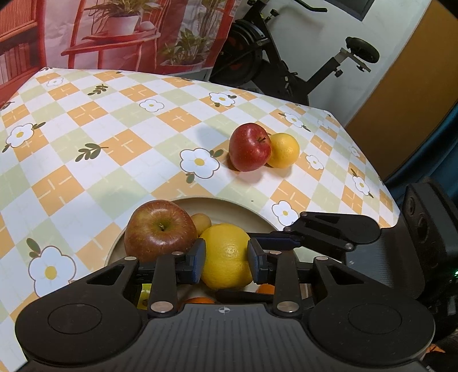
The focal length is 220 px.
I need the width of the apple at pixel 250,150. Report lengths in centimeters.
Around 5.8cm
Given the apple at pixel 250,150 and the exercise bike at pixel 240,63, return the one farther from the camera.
The exercise bike
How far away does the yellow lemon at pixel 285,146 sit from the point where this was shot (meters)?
Around 0.297m
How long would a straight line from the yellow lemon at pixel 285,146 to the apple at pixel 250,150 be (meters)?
Around 0.066m
